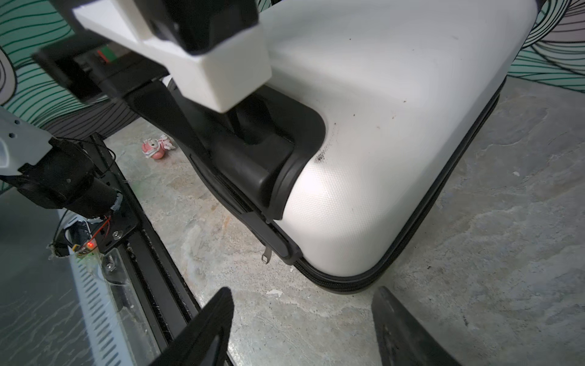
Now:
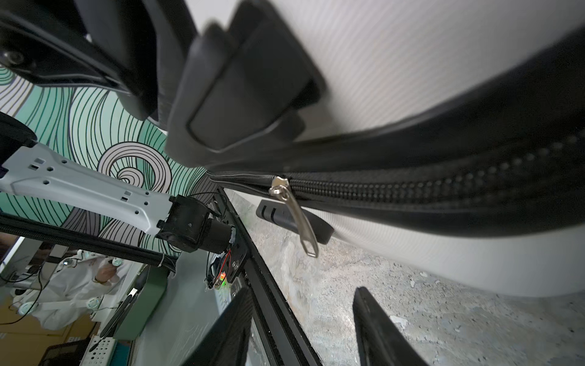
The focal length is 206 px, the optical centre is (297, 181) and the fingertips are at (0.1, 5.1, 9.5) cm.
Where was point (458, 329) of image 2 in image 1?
[308, 296]
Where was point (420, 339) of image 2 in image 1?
[287, 303]
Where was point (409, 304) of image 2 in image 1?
[286, 282]
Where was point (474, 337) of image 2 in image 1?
[315, 300]
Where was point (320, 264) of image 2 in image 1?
[225, 249]
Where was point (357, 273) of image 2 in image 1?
[255, 260]
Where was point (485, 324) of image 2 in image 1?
[322, 294]
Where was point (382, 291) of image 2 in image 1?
[271, 273]
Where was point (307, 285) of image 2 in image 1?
[208, 264]
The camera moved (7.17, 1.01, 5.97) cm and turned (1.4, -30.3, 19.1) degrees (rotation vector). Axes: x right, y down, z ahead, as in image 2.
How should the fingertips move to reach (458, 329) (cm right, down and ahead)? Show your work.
Match in image 1: (308, 296)
Lens distortion: small, but non-square pixels can throw off triangulation
Depth by eye ≈ 15.3 cm
Right of the camera ≈ 12.0 cm
Down from the camera ≈ 10.3 cm
Offset = (right, down, depth) - fingertips = (12.0, 10.3, 15.3) - (0.1, 5.1, 9.5) = (11.9, 5.2, 5.8) cm
Between the fingers? no
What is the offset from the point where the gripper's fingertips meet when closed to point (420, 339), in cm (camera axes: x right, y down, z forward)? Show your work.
Match in image 1: (287, 303)
Lens distortion: small, but non-square pixels can throw off triangulation
Depth by eye ≈ 16.5 cm
Right of the camera ≈ 9.9 cm
Down from the camera ≈ 11.9 cm
Offset = (right, down, depth) - fingertips = (9.9, 11.9, 16.5) - (0.1, 5.1, 9.5) = (9.8, 6.8, 7.0) cm
Between the fingers? no
